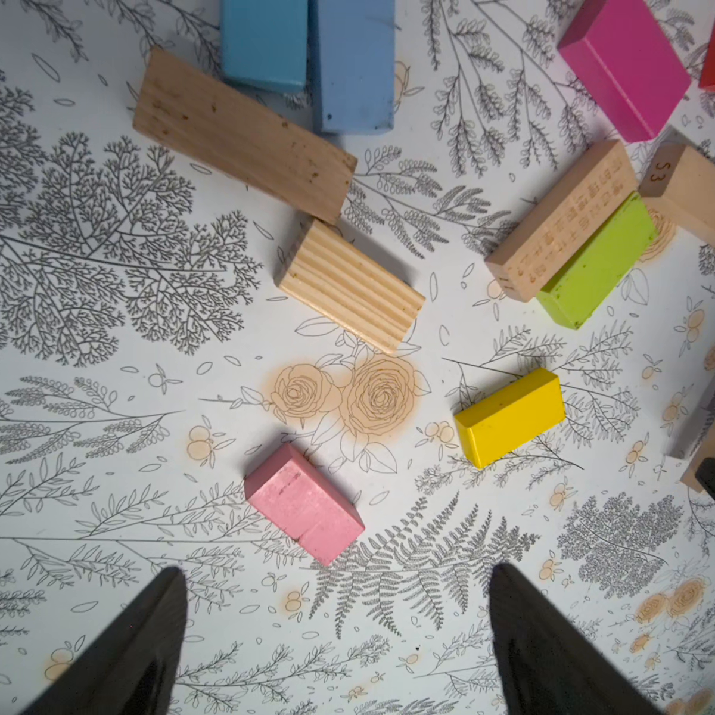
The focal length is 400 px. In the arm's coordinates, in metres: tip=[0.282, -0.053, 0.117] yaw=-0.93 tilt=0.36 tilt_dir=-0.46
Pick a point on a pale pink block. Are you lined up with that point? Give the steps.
Pale pink block: at (301, 504)
Spot straight below the gripper: (264, 404)
Gap right in the picture ≈ 0.013 m
Gap up in the picture ≈ -0.045 m
Picture right, in the arm's axes = (cos(yaw), sin(yaw)) = (cos(-0.93), sin(-0.93)) = (0.598, -0.802)
Picture up, in the arm's axes = (-sin(yaw), cos(yaw)) = (0.802, 0.598)
Move = gap right × picture right + gap up × picture up = 0.013 × (0.598, -0.802) + (-0.045) × (0.802, 0.598) = (-0.028, -0.037) m
Goal = tip + move = (0.282, -0.053) + (-0.028, -0.037) = (0.254, -0.090) m
Distance to move = √((-0.028)² + (-0.037)²) = 0.046 m
Lined up (within 0.02 m)? 0.046 ≥ 0.02, so no
